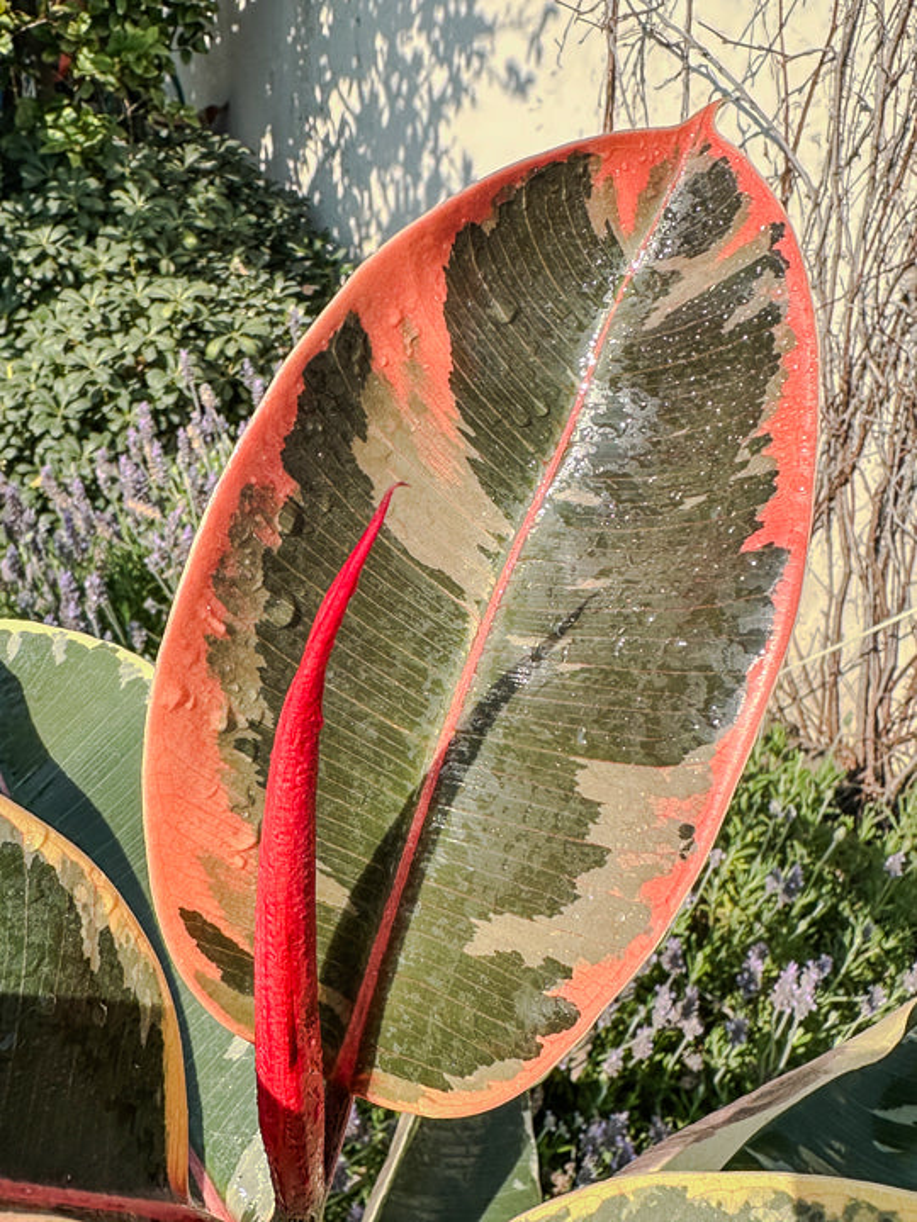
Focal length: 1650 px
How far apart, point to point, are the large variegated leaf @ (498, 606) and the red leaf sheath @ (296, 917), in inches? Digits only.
3.0
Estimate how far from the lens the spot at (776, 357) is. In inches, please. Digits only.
11.3
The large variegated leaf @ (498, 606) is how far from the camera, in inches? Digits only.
12.1
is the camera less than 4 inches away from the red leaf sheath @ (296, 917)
No
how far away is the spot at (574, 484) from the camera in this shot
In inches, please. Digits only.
12.0
